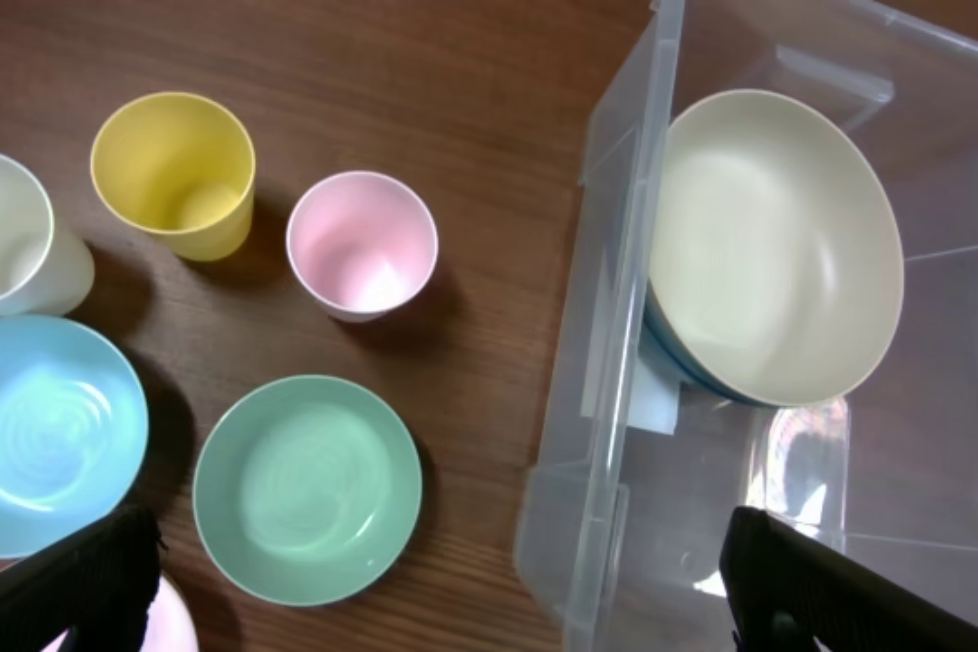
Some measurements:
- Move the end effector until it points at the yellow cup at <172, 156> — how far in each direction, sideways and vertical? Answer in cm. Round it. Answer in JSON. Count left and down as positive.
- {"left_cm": 16, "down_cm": -1}
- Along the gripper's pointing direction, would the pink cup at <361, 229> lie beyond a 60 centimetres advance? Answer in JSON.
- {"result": false}
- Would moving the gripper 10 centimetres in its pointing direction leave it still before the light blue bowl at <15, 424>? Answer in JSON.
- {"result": true}
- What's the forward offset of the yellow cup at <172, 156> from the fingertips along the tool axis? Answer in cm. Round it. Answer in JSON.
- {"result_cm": 28}
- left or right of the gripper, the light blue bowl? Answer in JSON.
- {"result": "left"}
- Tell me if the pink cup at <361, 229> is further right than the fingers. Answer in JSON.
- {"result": false}
